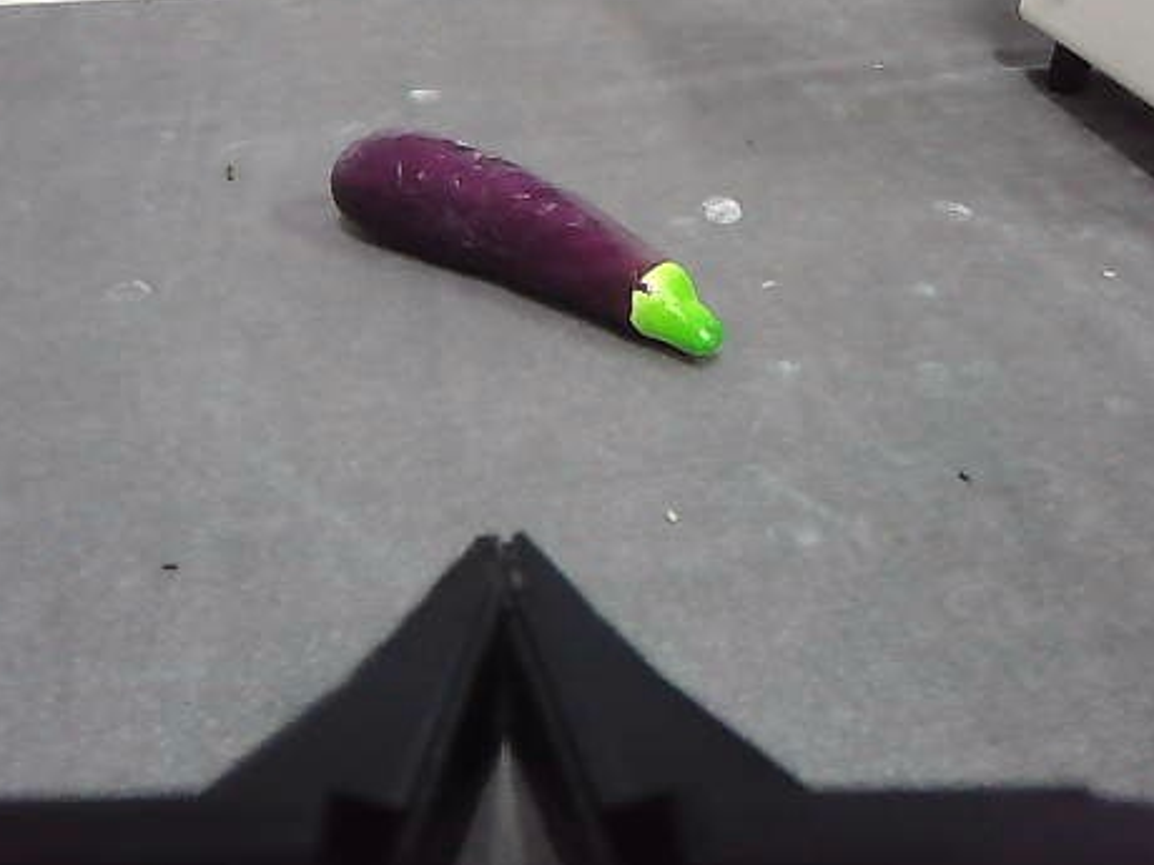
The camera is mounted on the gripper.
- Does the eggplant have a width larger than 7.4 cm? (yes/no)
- No.
